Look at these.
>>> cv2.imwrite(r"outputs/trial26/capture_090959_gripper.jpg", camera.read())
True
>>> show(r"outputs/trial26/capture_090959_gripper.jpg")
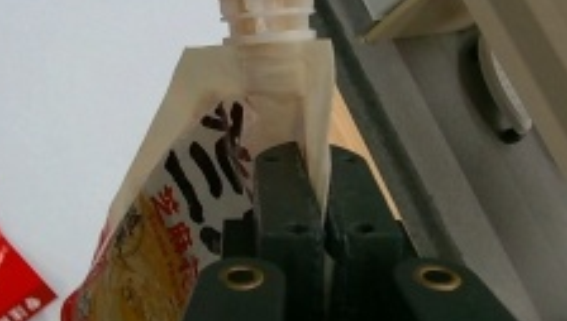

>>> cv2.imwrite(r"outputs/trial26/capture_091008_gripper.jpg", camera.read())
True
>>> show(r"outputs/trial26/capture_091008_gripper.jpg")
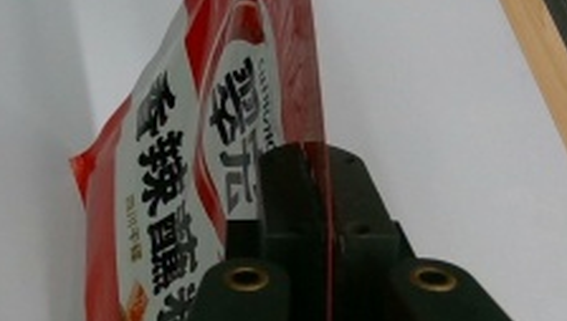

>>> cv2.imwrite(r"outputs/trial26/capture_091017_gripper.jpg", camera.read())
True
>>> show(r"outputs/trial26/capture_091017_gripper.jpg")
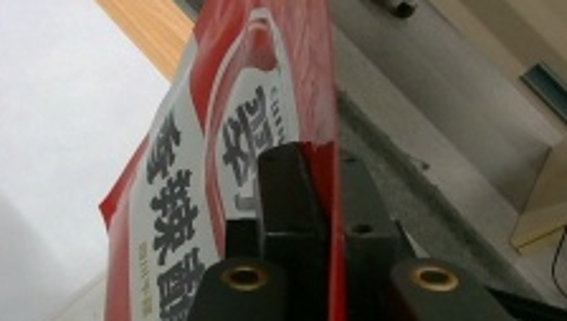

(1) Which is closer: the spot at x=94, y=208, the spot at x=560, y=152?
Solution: the spot at x=94, y=208
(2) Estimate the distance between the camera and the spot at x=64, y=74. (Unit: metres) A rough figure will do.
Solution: ~0.4 meters
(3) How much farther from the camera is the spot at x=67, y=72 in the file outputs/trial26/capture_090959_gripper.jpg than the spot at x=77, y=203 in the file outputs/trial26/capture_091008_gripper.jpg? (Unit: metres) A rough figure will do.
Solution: 0.1 meters
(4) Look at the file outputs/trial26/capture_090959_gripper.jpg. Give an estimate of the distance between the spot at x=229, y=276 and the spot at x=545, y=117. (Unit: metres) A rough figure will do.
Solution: ~1.5 meters
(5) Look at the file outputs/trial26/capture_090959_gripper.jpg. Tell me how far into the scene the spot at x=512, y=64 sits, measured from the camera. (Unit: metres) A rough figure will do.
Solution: ~1.4 meters
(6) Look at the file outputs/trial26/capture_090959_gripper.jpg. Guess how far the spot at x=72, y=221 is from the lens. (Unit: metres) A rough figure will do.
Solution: ~0.3 meters
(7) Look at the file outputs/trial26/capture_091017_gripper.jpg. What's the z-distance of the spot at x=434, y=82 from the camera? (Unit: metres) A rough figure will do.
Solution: ~1.8 meters
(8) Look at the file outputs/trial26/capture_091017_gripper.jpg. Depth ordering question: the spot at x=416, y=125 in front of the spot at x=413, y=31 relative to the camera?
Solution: yep
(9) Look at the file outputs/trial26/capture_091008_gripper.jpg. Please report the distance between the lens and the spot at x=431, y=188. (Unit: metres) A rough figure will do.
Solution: ~0.4 meters
